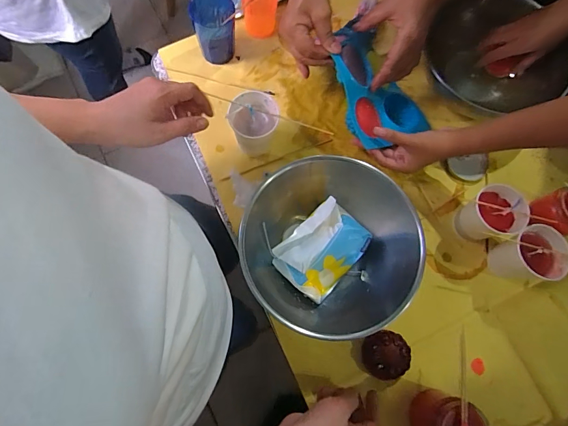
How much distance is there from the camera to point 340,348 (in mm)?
516

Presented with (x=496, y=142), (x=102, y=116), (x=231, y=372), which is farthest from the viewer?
(x=231, y=372)

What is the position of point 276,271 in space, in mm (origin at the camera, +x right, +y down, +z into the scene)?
(-11, 86, 536)

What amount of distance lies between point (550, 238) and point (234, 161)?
46.2cm

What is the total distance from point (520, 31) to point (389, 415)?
2.005 feet

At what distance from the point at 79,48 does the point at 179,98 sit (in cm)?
63.6

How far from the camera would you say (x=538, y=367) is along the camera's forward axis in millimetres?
511

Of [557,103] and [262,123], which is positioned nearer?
[557,103]

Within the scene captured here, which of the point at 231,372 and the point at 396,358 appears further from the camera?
the point at 231,372

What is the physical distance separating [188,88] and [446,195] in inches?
16.64

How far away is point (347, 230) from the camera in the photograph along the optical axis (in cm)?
49.6

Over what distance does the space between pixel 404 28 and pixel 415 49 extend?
0.114 ft

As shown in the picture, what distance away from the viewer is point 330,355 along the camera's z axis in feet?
1.68

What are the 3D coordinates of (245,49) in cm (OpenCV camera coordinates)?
(-6.8, -29.0, 65.1)

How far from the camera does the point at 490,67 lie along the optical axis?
0.62 meters

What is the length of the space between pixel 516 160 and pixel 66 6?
871 millimetres

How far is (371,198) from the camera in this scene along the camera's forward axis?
1.724 ft

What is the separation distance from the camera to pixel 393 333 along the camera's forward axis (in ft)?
1.68

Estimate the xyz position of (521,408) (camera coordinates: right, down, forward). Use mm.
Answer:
(325, 268, 504)

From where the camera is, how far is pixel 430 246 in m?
0.56

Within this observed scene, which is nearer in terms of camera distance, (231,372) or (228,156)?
(228,156)

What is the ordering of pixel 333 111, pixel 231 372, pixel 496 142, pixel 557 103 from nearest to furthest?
pixel 557 103, pixel 496 142, pixel 333 111, pixel 231 372

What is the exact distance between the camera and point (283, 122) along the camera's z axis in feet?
1.97
